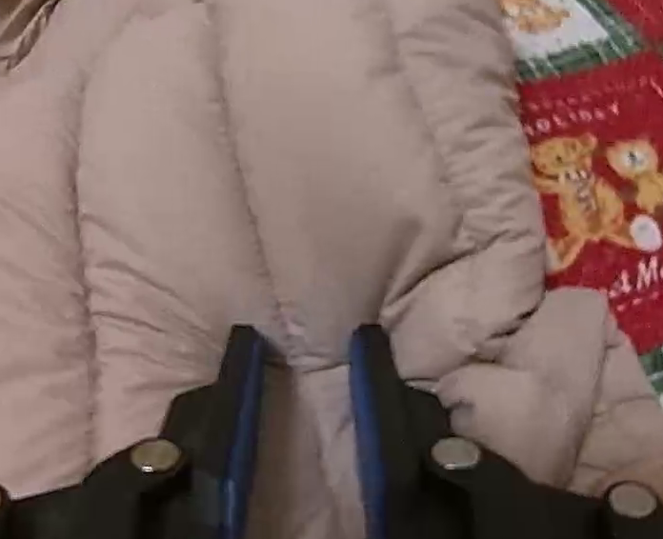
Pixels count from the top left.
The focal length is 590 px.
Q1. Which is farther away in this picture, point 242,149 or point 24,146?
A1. point 24,146

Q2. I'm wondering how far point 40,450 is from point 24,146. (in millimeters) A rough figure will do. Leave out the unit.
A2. 95

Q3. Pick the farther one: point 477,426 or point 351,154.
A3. point 351,154

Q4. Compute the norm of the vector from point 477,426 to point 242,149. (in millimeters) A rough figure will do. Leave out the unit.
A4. 82

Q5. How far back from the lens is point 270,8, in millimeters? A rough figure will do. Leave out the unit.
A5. 154

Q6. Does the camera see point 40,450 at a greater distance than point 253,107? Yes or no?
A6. No.

